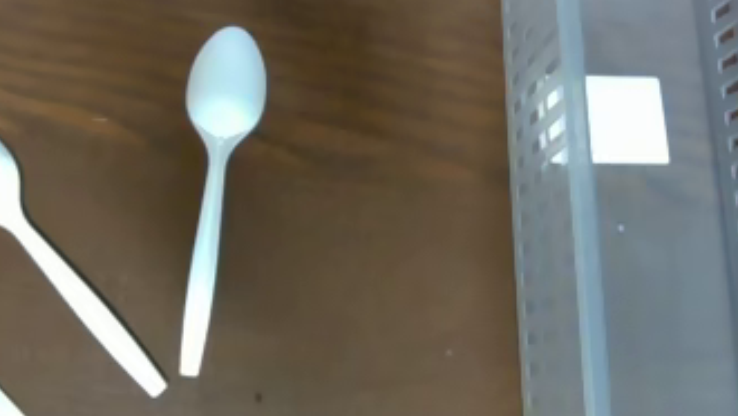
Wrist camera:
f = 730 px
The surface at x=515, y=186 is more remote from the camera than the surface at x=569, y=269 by 7.2 cm.
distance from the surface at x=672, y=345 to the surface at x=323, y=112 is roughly 19.5 cm
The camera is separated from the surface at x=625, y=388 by 34.8 cm.
